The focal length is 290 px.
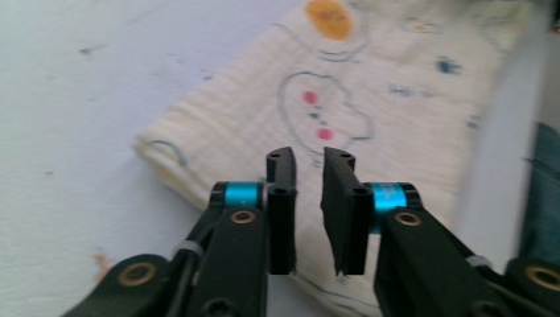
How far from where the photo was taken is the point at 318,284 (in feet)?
0.330

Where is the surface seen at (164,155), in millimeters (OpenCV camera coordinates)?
(-50, -1, 125)

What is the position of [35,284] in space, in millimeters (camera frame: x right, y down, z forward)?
(-90, 47, 104)

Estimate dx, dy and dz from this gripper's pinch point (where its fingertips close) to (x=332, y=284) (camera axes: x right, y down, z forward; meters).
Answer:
(0.007, 0.037, -0.016)

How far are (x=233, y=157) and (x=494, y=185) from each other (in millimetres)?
141

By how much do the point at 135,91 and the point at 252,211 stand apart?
13.2 cm

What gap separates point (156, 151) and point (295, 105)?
0.081 m

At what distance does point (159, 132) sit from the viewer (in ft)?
0.427

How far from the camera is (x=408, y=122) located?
174mm

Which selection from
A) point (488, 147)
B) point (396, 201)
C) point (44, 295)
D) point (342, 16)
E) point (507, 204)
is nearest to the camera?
point (396, 201)

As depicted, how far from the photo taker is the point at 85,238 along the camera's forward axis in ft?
0.379

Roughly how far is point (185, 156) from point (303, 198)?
0.185ft

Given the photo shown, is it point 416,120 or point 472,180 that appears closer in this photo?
point 472,180

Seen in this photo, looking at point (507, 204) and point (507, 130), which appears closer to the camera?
point (507, 204)

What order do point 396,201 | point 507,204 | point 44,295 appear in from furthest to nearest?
point 507,204
point 44,295
point 396,201

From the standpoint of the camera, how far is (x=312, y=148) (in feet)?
0.504

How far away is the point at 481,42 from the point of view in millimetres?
234

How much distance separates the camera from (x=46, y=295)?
103 millimetres

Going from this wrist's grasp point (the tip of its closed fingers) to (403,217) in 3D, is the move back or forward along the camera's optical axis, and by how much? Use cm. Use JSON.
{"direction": "back", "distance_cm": 4.3}

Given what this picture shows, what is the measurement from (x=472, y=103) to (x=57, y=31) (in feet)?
0.919

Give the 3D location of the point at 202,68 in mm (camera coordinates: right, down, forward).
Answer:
(-48, -57, 182)

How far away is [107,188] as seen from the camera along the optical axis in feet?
0.423

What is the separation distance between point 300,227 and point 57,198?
106 millimetres

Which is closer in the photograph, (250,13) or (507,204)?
(507,204)

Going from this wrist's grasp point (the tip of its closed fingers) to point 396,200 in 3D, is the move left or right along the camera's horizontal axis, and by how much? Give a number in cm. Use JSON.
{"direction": "right", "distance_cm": 2.1}

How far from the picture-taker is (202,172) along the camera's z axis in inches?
4.92

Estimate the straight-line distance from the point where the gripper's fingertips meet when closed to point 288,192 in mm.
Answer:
41
